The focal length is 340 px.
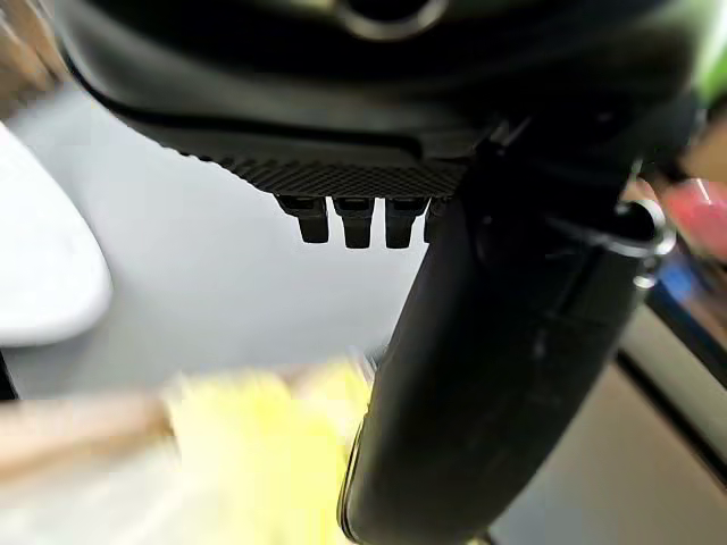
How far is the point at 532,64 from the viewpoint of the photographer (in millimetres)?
41

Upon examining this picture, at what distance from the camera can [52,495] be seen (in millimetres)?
135

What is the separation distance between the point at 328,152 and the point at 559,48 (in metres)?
0.036

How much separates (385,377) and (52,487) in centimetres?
15.8

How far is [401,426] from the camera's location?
7.4 centimetres

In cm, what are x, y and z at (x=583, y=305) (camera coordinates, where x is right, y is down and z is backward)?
(3.0, 0.3, -5.1)

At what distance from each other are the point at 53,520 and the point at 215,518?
0.063m

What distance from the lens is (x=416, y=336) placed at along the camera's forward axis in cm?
6.7

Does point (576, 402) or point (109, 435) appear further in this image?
point (109, 435)

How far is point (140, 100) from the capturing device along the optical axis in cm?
5.0

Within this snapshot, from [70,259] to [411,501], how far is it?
1.026 m

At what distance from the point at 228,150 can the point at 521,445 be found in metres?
0.077

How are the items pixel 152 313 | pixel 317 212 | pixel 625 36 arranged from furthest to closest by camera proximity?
pixel 152 313 → pixel 317 212 → pixel 625 36

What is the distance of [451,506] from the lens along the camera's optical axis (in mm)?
79

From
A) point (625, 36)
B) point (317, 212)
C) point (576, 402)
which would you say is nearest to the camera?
point (625, 36)

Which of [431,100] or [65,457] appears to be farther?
[65,457]

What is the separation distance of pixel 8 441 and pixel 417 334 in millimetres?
180

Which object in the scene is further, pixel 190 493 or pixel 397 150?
pixel 190 493

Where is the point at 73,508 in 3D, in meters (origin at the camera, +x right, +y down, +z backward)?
(-0.124, 0.089, -0.137)

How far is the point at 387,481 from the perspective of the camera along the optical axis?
0.270 feet

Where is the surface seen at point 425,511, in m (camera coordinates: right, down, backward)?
(0.011, 0.053, -0.082)

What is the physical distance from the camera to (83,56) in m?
0.045

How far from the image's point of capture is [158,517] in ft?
0.496
